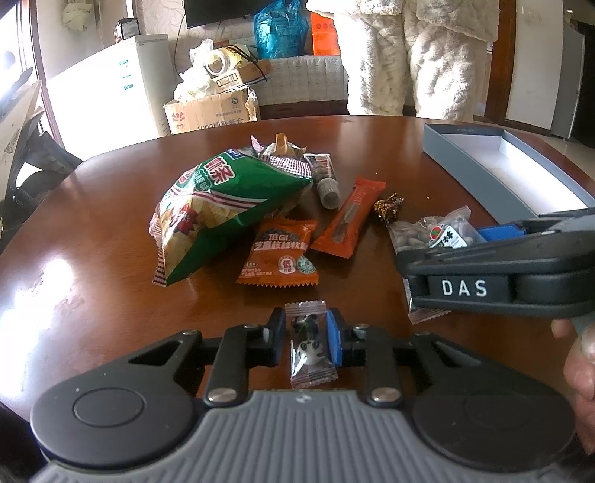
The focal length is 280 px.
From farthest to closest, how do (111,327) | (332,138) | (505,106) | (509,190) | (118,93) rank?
(505,106) > (118,93) > (332,138) > (509,190) > (111,327)

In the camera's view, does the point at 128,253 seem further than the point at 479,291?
Yes

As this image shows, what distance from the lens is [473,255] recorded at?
0.365 ft

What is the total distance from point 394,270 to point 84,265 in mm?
303

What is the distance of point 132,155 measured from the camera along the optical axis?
1.512 feet

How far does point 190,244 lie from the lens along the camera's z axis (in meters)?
0.181

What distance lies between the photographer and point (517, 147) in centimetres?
32.0

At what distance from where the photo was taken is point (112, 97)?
125.4cm

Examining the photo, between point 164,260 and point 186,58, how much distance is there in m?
2.251

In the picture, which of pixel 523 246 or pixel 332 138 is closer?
pixel 523 246

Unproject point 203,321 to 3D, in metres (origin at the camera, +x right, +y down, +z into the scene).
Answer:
(-0.067, 0.052, 0.174)

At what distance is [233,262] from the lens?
0.215 metres

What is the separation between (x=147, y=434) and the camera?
40mm

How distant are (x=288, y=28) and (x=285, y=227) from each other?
1.748 meters

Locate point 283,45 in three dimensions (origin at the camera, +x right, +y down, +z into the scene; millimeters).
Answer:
(-118, -1282, 1415)

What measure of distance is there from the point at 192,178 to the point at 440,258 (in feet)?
0.593

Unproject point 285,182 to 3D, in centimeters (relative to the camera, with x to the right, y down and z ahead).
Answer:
(-1.2, -4.6, 19.5)

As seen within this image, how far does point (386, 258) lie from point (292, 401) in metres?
0.168

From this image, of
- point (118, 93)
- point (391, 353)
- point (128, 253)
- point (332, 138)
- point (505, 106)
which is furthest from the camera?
point (505, 106)

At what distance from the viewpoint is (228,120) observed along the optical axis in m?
1.333

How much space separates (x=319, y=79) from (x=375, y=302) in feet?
5.678

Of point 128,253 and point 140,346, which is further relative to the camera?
point 128,253

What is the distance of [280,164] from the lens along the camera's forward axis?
0.217 m
